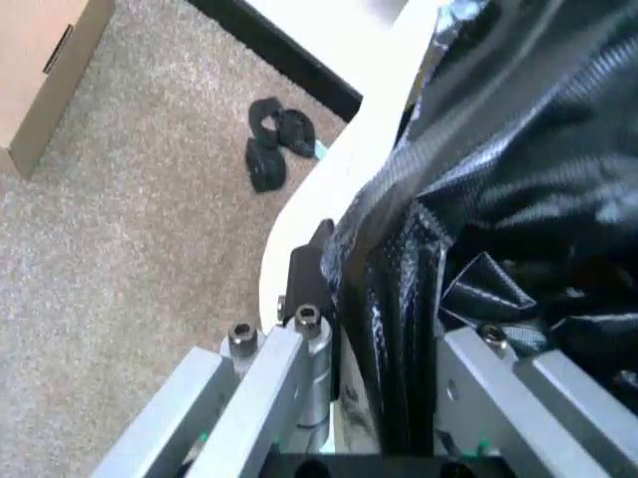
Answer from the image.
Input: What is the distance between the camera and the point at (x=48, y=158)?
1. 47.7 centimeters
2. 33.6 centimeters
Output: 2
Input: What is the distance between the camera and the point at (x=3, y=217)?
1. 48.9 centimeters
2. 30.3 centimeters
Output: 2
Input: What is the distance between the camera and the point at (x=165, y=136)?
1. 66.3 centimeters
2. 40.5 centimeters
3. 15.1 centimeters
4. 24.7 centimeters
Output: 2
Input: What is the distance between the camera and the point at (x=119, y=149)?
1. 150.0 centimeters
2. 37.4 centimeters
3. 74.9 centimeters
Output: 2
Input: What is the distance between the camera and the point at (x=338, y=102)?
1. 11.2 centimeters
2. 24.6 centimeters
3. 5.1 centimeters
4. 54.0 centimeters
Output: 4
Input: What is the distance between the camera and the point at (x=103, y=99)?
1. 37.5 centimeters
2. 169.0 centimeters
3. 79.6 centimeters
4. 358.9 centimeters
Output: 1
